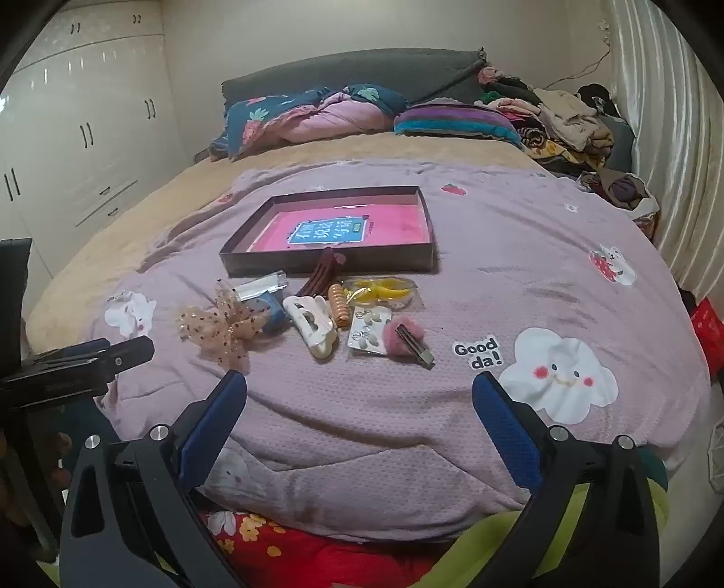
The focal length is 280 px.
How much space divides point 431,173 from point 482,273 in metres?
0.432

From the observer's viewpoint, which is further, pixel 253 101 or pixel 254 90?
pixel 254 90

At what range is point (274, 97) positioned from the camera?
49.59 inches

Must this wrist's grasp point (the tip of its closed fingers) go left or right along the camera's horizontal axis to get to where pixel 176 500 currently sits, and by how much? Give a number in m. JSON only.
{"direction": "left", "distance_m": 0.044}

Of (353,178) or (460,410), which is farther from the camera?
(353,178)

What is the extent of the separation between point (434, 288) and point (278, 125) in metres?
1.322

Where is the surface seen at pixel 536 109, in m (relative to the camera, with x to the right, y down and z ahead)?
(1.113, -1.176, 1.174)

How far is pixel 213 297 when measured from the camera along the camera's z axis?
353 millimetres

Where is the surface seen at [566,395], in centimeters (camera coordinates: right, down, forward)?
(19.5, 9.3, 19.6)

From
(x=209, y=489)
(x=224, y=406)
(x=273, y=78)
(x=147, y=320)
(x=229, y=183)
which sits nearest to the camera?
(x=224, y=406)

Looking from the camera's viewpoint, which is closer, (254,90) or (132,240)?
(132,240)

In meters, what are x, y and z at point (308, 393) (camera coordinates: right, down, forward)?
(-0.046, 0.087, 0.238)

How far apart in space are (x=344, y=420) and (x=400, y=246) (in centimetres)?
21.3

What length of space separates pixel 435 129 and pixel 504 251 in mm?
1031

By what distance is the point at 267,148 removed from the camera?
1310mm

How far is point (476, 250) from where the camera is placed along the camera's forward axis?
0.369 meters

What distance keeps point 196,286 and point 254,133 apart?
120.3 cm

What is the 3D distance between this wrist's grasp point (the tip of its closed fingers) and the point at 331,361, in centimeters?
14.1

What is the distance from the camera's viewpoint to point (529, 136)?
3.993ft

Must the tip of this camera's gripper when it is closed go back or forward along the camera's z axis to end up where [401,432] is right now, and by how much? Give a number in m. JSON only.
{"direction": "forward", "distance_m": 0.074}

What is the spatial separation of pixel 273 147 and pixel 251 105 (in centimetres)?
30.4

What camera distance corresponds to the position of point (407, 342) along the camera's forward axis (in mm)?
245

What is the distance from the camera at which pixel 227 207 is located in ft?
2.023

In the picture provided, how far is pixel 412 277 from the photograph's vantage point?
344 millimetres

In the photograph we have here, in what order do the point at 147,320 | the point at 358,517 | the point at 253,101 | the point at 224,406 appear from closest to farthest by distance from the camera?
the point at 224,406
the point at 358,517
the point at 147,320
the point at 253,101

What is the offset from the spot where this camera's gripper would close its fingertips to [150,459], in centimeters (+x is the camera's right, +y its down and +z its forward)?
(-5.9, 0.9, -7.9)

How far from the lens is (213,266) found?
0.418 metres
